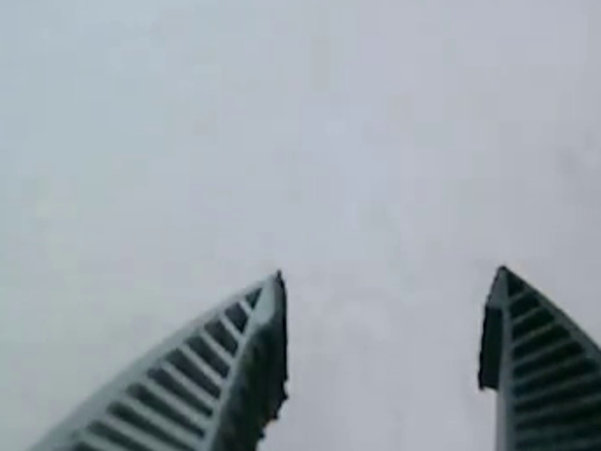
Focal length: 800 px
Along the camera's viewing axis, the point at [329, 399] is 23 cm out.
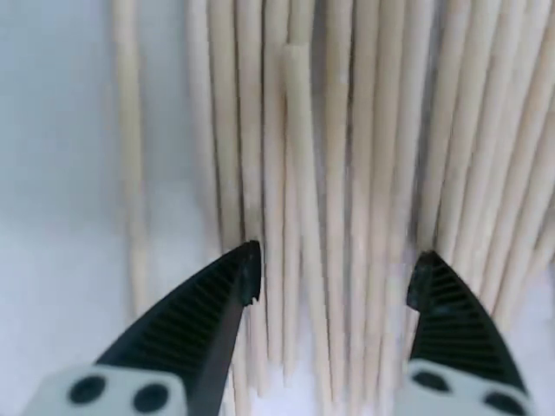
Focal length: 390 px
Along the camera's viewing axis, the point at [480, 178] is 12 cm out.
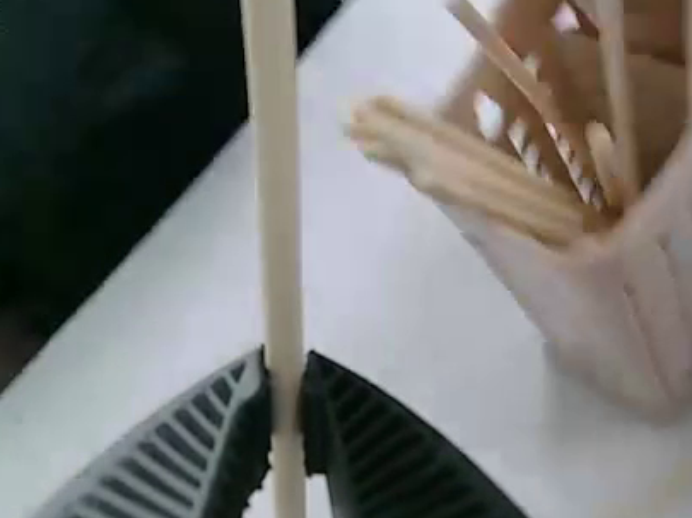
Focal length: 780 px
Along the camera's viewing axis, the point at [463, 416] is 35 cm out.
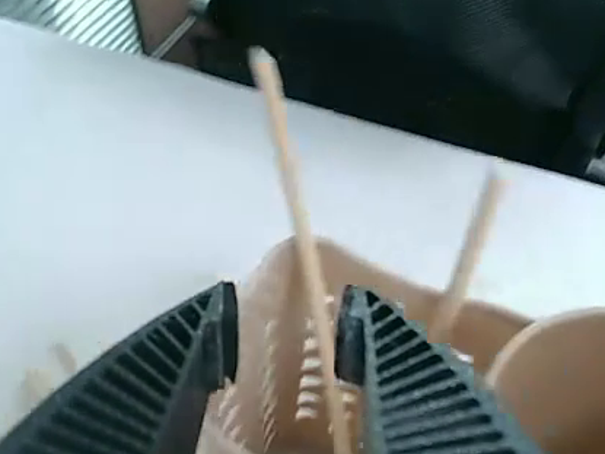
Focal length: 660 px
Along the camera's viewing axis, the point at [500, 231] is 43 cm out.
